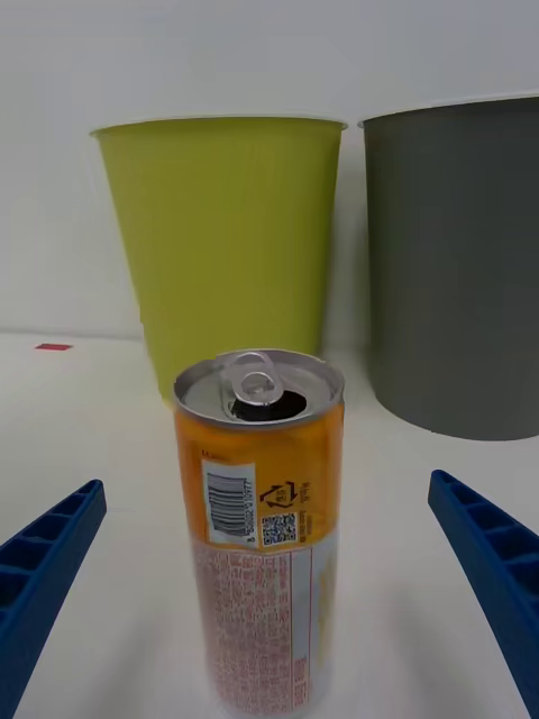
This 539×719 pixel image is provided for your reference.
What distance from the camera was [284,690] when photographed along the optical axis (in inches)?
6.00

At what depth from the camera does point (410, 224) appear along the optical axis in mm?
296

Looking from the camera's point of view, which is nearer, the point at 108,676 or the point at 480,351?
the point at 108,676

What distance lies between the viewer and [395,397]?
14.51 inches

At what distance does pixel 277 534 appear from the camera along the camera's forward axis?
0.13 metres

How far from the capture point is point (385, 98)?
41.4 cm

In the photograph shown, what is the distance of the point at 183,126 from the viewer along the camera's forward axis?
10.85 inches

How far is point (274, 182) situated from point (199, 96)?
22.6 cm

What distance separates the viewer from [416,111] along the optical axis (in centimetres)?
26.2

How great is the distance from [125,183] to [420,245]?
0.21 metres

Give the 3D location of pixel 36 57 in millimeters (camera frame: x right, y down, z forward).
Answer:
(-241, -322, 460)

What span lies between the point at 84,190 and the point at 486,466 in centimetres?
49.8

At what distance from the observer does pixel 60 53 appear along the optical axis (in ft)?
1.49

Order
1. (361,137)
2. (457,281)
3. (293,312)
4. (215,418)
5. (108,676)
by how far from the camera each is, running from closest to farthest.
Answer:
1. (215,418)
2. (108,676)
3. (457,281)
4. (293,312)
5. (361,137)

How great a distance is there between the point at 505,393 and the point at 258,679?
25.8cm

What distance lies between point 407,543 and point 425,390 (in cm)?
13.3

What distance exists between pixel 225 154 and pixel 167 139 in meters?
0.04

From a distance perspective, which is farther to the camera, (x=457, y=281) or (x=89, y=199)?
(x=89, y=199)

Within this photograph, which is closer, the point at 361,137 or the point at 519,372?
the point at 519,372

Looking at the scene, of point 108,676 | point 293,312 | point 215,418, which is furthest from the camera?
point 293,312

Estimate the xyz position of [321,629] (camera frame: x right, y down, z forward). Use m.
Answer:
(0.020, 0.092, 0.152)

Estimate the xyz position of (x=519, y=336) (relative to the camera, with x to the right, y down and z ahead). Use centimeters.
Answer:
(17.2, -1.8, 29.6)

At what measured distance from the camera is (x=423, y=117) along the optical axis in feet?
0.85
